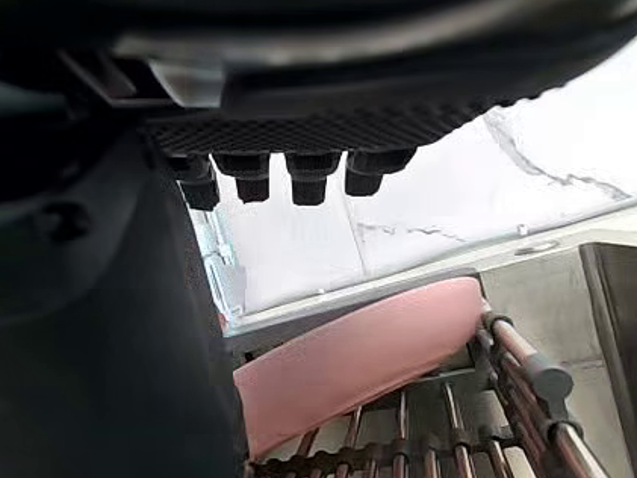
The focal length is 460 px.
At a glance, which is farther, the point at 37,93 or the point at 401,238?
the point at 401,238

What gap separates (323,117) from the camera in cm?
6.2

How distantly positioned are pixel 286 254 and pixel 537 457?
389 millimetres

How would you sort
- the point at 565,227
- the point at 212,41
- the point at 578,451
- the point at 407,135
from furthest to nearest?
the point at 565,227 → the point at 578,451 → the point at 407,135 → the point at 212,41

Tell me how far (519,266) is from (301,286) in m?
0.250

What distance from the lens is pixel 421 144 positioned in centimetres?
7.6

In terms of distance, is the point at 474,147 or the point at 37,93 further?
the point at 474,147

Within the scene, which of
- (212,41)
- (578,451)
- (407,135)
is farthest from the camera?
(578,451)

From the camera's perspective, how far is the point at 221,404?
66 millimetres

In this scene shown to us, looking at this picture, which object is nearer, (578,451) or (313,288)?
(578,451)

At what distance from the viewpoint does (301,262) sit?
19.85 inches

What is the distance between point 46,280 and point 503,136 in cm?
46.9

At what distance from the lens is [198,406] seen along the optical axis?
6.0 centimetres

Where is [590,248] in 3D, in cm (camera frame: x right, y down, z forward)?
(16.9, 0.7, 29.6)

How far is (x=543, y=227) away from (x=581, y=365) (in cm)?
19.0

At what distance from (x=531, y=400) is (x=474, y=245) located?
0.340 metres

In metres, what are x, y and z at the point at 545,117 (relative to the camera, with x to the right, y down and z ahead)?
(0.209, -0.112, 0.447)

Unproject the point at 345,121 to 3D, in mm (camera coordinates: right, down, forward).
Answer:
(4, -16, 65)

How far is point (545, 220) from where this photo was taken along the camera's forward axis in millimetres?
450

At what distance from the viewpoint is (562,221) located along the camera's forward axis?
44.7cm

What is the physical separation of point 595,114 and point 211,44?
18.88 inches

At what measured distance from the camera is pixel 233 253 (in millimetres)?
507

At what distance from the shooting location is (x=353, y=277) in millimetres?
493
